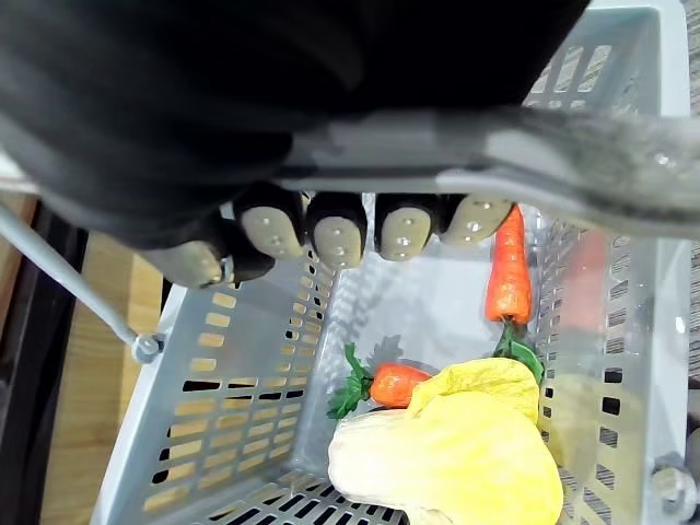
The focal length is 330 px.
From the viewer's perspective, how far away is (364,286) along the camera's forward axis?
37.1 cm

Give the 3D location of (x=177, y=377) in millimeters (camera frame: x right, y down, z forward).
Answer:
(-98, 62, 198)

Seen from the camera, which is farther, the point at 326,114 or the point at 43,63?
the point at 326,114

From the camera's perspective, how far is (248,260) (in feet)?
0.301

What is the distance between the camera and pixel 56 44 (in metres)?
0.042

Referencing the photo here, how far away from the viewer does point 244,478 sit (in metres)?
0.262

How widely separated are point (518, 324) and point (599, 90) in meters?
0.229

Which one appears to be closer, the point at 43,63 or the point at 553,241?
the point at 43,63

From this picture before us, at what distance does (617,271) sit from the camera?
16.2 cm

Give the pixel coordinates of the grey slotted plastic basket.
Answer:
[219,417]

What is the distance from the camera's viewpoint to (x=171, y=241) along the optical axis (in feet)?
0.244

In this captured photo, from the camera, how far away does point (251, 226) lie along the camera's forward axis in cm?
7.7

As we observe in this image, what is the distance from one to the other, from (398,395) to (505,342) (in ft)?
0.527

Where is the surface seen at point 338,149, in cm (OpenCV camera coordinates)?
(-0.1, -2.5, 6.7)

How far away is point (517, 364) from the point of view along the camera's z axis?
1.142 ft

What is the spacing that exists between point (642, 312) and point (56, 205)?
19.4 centimetres

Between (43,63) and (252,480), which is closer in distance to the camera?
(43,63)

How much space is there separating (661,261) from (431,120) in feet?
0.412

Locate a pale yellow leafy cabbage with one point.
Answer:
[450, 448]
